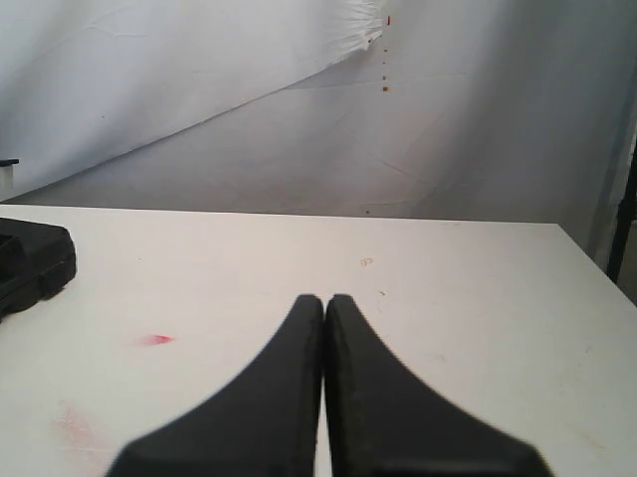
Tell me the distance between the case at (31, 259) and the spot at pixel (461, 314).
=> Roughly 42.7 centimetres.
How far apart are the spot at pixel (96, 73) and the spot at pixel (342, 387) in real space, point to point?
=> Best guess: 99.6 centimetres.
In this picture, how far from the camera is the spot at pixel (187, 85)?
=> The camera is 93.4 centimetres from the spot at pixel (187, 85).
Need the closer of the spot at pixel (461, 314) and the spot at pixel (593, 27) to the camera.
=> The spot at pixel (461, 314), it seems.
Next, the distance between the spot at pixel (593, 27) and the spot at pixel (457, 54).
=> Estimated: 23.8 centimetres.
